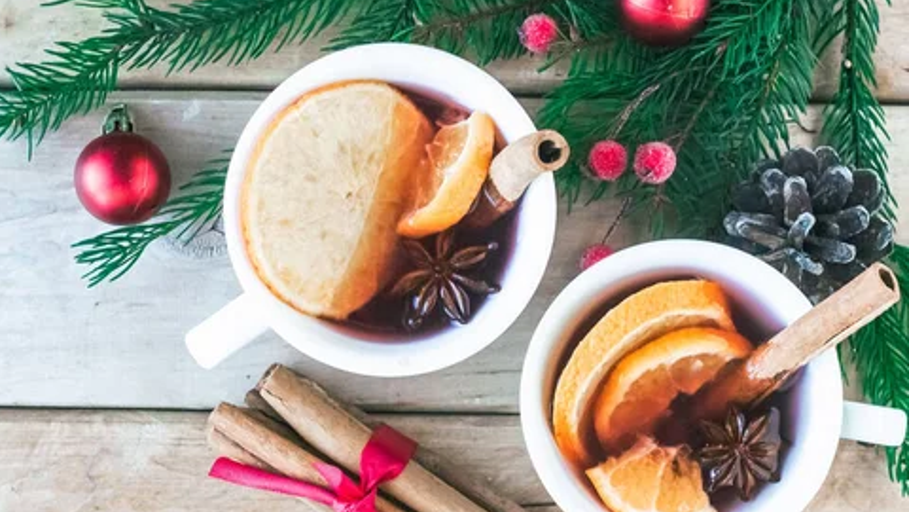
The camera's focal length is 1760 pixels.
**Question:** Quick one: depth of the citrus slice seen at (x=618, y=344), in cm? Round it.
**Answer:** 46

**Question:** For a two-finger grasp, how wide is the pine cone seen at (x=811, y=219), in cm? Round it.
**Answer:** 5

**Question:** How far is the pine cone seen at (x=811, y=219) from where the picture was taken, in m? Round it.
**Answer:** 0.47

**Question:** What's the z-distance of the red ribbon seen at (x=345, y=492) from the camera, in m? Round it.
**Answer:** 0.50

